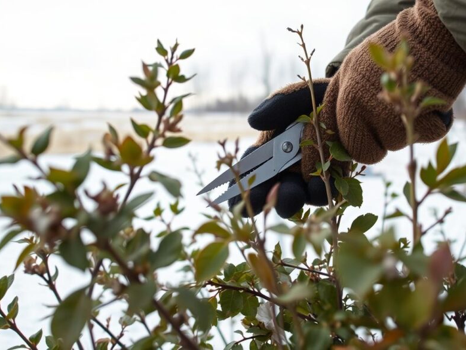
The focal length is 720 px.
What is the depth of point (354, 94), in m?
0.674
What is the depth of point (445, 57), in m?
0.655
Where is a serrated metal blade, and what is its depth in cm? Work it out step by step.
Pixel: (242, 166)
Edge pixels: (197, 195), (273, 146)
Apparent size = sqrt((273 - 197)**2 + (195 - 146)**2) = 90 px
Physical size ~ 8.8 cm
Distance from the camera = focal length * physical size / apparent size = 720 * 8.8 / 90 = 70.4 cm
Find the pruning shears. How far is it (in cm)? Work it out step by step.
Pixel: (261, 163)
Edge pixels: (198, 194), (304, 125)
Apparent size = sqrt((304 - 198)**2 + (194 - 125)**2) = 126 px
Physical size ~ 12.2 cm
Distance from the camera = focal length * physical size / apparent size = 720 * 12.2 / 126 = 69.7 cm
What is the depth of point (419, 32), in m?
0.654
